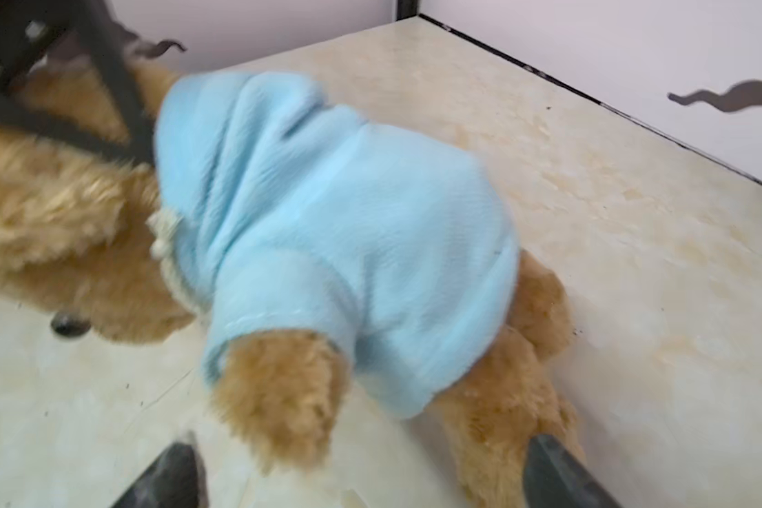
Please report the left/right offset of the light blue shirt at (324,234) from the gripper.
Left 1.0 centimetres
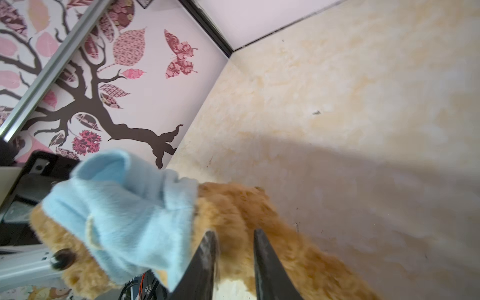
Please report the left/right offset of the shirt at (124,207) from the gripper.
Left 7.6 centimetres
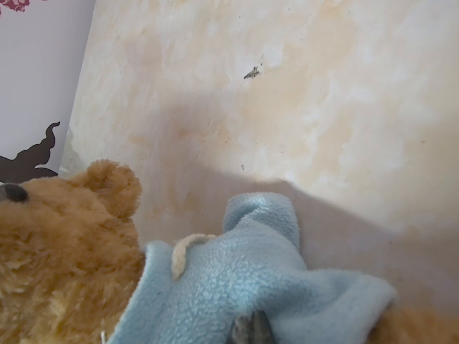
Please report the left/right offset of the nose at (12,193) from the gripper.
Left 9.9 centimetres
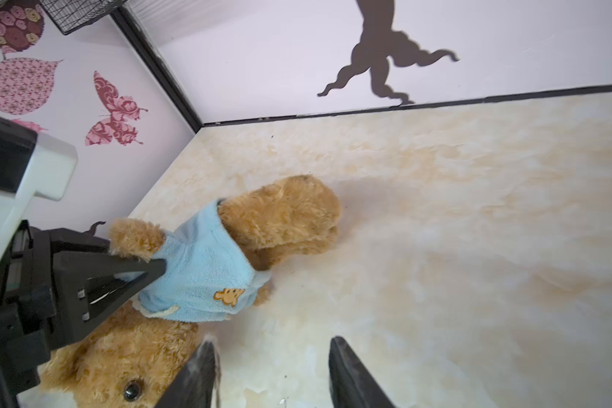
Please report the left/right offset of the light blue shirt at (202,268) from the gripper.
Left 6.0 centimetres
